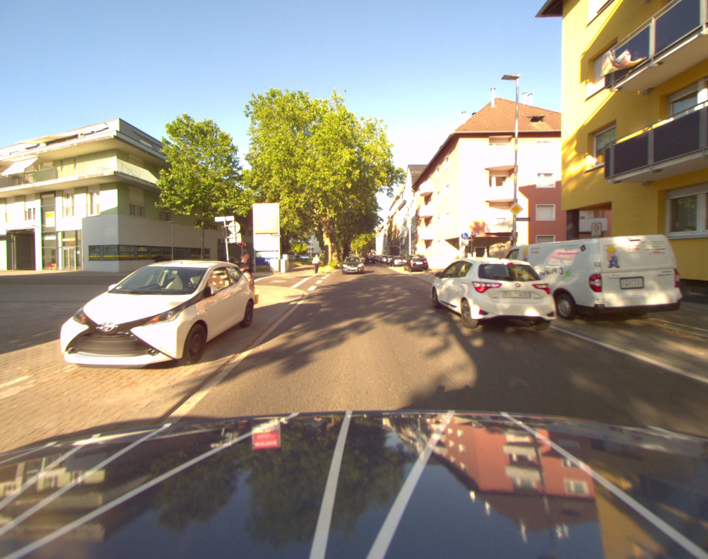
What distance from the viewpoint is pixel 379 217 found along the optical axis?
2426 inches

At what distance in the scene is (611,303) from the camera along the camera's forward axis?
6.28 m

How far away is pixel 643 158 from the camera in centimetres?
809

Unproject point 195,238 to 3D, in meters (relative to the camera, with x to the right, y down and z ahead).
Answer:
(-20.41, -5.29, 38.33)

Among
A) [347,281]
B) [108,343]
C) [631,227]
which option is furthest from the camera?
[347,281]

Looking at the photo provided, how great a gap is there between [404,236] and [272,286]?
45040 mm

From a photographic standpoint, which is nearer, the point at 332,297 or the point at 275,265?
the point at 332,297

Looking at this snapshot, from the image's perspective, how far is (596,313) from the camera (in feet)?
21.2

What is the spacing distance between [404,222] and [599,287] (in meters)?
52.9

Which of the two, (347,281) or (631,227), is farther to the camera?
(347,281)

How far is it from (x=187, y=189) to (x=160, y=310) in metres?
27.6

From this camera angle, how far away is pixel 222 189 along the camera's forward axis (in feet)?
91.1

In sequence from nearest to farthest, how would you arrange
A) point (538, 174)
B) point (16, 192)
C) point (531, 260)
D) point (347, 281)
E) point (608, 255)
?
point (608, 255) → point (531, 260) → point (347, 281) → point (538, 174) → point (16, 192)

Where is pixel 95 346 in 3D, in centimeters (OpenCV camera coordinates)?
(-309, 79, 361)

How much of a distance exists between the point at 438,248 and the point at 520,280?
91.5 feet

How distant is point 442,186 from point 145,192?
2982 cm

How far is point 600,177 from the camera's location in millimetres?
11042

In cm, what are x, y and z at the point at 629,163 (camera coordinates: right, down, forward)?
(785, -330, 854)

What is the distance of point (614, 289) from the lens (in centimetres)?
627

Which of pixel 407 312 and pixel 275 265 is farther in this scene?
pixel 275 265

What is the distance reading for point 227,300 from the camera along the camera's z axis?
5614 millimetres

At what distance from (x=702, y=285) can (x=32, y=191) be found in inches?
1824

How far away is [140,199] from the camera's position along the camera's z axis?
28601 mm
